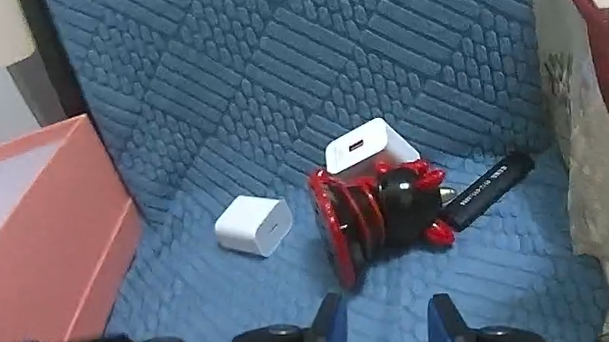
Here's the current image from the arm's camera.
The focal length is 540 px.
Query: The white charger at [254, 224] width?
Result: 5.4 cm
Query: How distant is the white charger at [254, 224] from the pink box at [17, 241]?
Result: 17.6 cm
